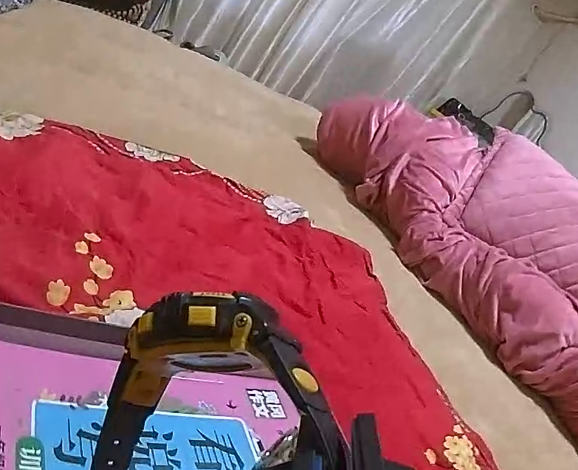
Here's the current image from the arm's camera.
Is it the surface at 297,259 or the watch at 206,334 that's closer to the camera? Tell me briefly.
Answer: Closer: the watch at 206,334
Is it the surface at 398,428 or the surface at 395,293 that's closer to the camera? Tell me briefly.
Answer: Closer: the surface at 398,428
Is it the surface at 164,69 or the surface at 462,9 that's closer to the camera? Tell me briefly.
Answer: Closer: the surface at 164,69
Is it the surface at 479,86 or the surface at 212,178 that's closer to the camera? Tell me briefly.
Answer: Closer: the surface at 212,178
Measure the straight-line distance from the surface at 164,69 to the watch at 206,334. Give it in cm. Tell me briefly.
Answer: Roughly 120.1 centimetres.
